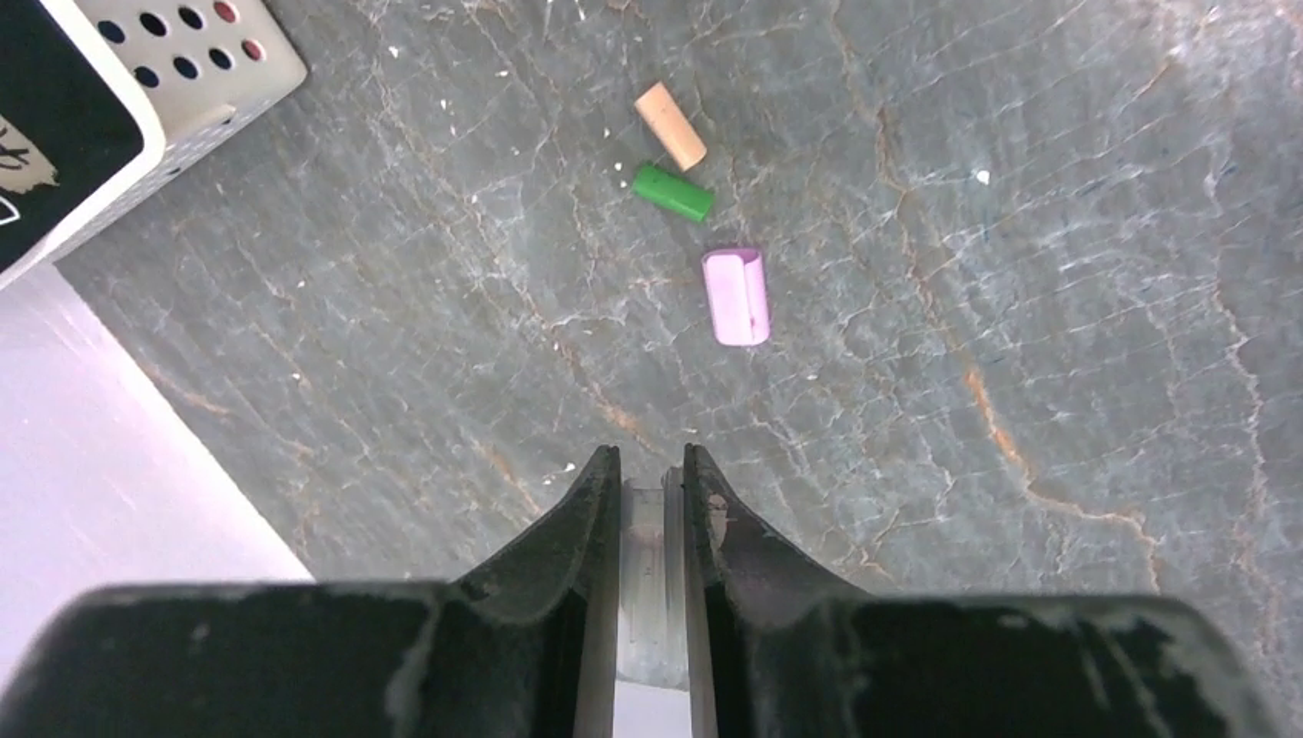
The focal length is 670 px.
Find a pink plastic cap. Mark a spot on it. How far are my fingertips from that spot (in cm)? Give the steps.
Where the fingertips would meet: at (653, 454), depth ≈ 14.9 cm
Pink plastic cap: at (730, 265), depth ≈ 25.4 cm
Ahead = object depth − fingertip depth = 25.4 − 14.9 = 10.5 cm
Right of the fingertips ≈ 2.8 cm
Down from the fingertips ≈ -5.9 cm
Total distance = √(ahead² + right² + down²) = √(10.5² + 2.8² + (-5.9)²) = 12.4 cm
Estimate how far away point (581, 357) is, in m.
0.328
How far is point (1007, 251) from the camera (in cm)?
23.5
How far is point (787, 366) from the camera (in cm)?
29.4
